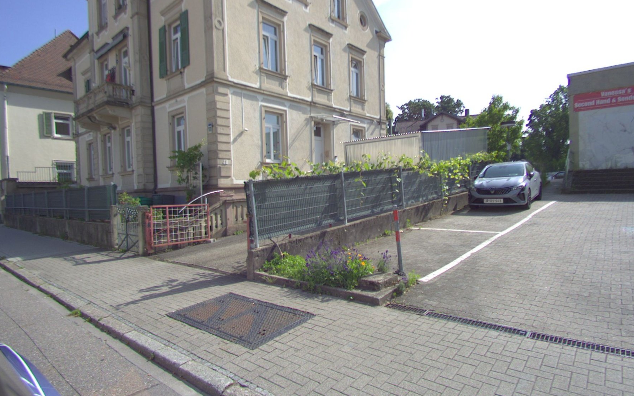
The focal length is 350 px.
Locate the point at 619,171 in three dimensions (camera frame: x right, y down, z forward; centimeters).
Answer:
(1171, -102, 1395)

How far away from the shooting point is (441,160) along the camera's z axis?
1118cm

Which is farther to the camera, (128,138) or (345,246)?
(128,138)

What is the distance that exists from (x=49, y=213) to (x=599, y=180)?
73.3 ft

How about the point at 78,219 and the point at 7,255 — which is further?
the point at 78,219

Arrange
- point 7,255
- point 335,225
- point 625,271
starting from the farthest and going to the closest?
point 7,255, point 335,225, point 625,271

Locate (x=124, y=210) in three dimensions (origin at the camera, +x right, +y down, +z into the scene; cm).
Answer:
(-517, 34, 944)

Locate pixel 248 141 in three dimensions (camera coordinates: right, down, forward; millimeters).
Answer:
(-2584, -2069, 13364)

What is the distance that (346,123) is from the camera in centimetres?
1817

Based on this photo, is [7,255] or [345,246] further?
[7,255]

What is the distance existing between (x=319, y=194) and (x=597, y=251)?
4.66m

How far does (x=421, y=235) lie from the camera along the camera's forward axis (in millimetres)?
7949

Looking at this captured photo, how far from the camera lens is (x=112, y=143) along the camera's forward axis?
1725 centimetres

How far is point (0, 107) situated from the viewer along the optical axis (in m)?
23.3

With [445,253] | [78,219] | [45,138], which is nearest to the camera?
[445,253]

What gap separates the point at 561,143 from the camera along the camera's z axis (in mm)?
63524

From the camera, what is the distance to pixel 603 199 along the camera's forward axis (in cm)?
1106

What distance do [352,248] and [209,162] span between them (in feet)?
24.0

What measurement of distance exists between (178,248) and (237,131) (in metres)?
5.35

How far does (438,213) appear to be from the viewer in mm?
10845

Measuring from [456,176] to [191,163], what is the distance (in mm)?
8844

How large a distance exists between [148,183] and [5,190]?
13425 millimetres

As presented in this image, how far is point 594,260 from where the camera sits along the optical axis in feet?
16.7
